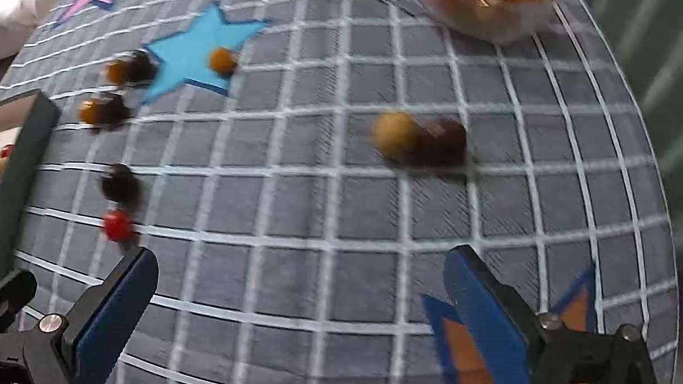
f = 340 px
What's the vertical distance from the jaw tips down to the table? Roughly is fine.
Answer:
5 centimeters
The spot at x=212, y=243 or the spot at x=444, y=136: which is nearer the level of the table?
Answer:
the spot at x=212, y=243
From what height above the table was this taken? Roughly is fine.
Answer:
17 centimeters
